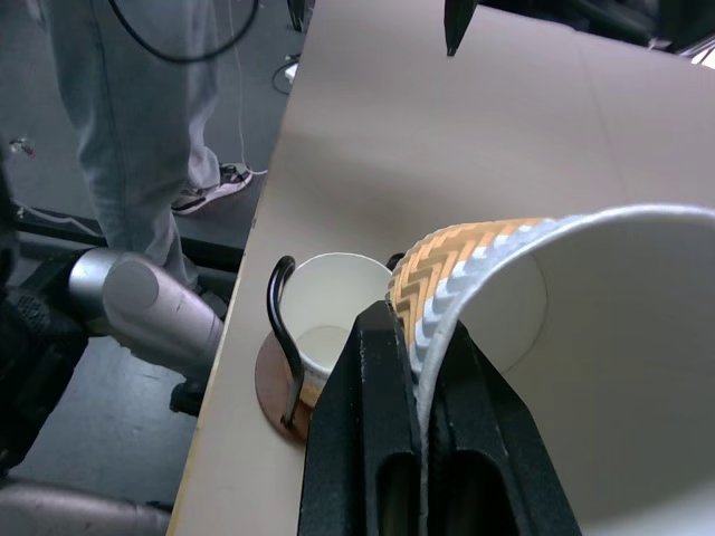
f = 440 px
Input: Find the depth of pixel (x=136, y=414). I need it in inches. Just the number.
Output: 39.2
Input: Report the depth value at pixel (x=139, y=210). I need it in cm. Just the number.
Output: 87.1
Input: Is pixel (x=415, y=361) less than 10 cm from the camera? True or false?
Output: True
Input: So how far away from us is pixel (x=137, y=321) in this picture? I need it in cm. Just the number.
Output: 44.7
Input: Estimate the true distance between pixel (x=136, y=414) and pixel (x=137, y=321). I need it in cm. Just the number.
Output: 67.3
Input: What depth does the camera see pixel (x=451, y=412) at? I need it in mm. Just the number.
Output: 61
